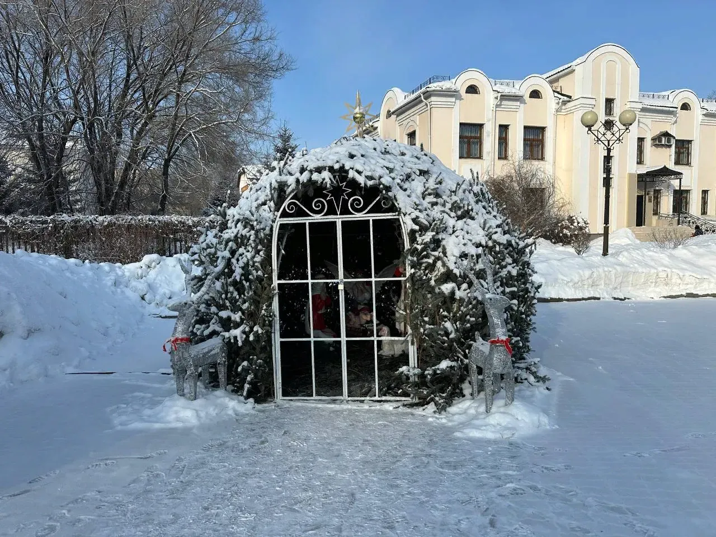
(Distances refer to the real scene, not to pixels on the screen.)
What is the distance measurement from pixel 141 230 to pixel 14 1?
32.3ft

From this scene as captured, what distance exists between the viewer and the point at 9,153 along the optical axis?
63.3 ft

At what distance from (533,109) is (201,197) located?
833 inches

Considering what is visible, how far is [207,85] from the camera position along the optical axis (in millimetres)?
21156

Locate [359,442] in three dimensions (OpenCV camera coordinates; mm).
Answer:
(17, 1529, 4430)

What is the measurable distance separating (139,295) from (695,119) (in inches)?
1586

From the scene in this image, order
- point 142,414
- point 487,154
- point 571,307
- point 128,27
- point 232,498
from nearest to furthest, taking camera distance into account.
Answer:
point 232,498, point 142,414, point 571,307, point 128,27, point 487,154

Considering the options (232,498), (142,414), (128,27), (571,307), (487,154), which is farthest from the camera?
(487,154)

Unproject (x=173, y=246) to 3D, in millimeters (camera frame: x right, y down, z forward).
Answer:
(-5713, -685, 15594)

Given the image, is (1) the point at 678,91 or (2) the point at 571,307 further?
(1) the point at 678,91

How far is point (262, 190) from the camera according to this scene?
5.39 meters

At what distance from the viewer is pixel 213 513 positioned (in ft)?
10.8

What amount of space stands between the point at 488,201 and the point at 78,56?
1797 centimetres

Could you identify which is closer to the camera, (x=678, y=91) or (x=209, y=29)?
(x=209, y=29)

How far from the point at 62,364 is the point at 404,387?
4.78 m

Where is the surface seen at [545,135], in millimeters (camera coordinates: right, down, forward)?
(11985, -8520, 32125)

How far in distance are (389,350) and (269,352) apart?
2.12 metres

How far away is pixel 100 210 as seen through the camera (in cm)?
1928

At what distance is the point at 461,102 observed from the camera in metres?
29.9

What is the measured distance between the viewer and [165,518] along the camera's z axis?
3.23 metres

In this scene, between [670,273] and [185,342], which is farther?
[670,273]

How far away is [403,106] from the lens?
3216cm

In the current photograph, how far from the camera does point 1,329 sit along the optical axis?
6.70 m
